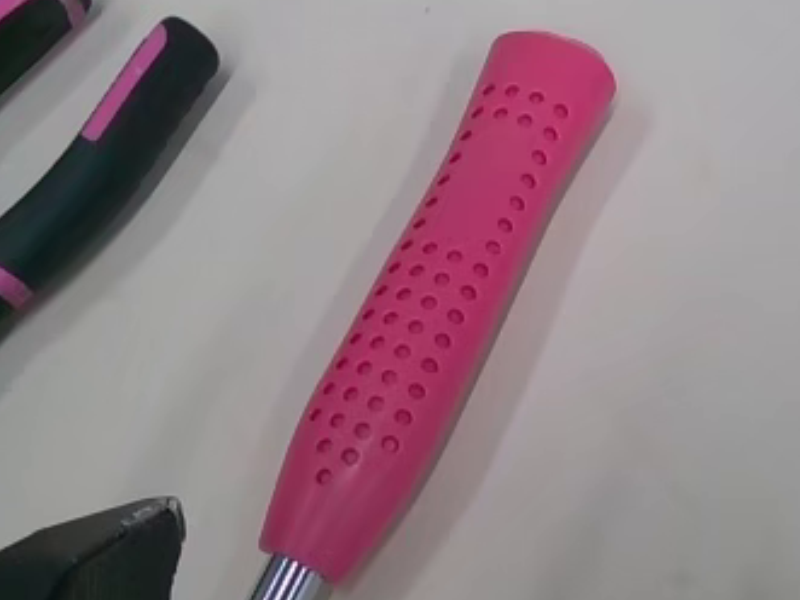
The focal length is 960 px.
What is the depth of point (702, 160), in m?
0.166
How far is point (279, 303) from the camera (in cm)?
17.0
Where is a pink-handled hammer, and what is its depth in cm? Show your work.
Position in the image: (426, 310)
Edge pixels: (291, 441), (412, 502)
Apparent span = sqrt((412 - 291)**2 + (502 - 441)**2) = 136 px
True span ~ 2.1 cm
Distance = focal length * true span / apparent span = 960 * 2.1 / 136 = 14.8 cm
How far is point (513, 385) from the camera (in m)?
0.157
